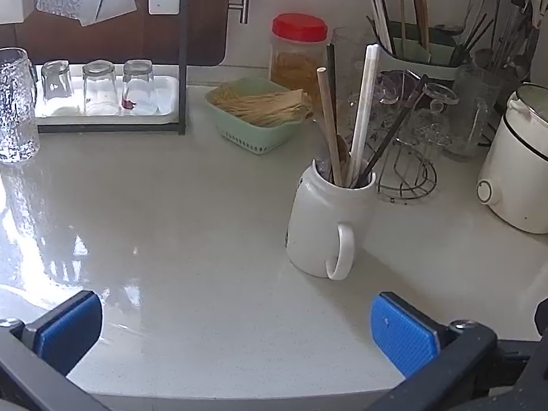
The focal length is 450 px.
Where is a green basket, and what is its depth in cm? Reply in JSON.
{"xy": [250, 137], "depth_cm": 65.6}
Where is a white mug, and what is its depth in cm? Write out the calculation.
Pixel: (329, 220)
Opposite edges: (292, 211), (367, 230)
Apparent span = sqrt((367 - 292)^2 + (230 - 211)^2) = 77 px
Physical span ≈ 8.5 cm
Depth = focal length * physical span / apparent span = 450 * 8.5 / 77 = 49.7 cm
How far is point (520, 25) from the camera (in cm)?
66.5
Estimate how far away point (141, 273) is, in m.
0.496
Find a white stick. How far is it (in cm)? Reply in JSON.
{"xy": [373, 53], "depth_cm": 45.4}
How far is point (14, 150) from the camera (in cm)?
61.7
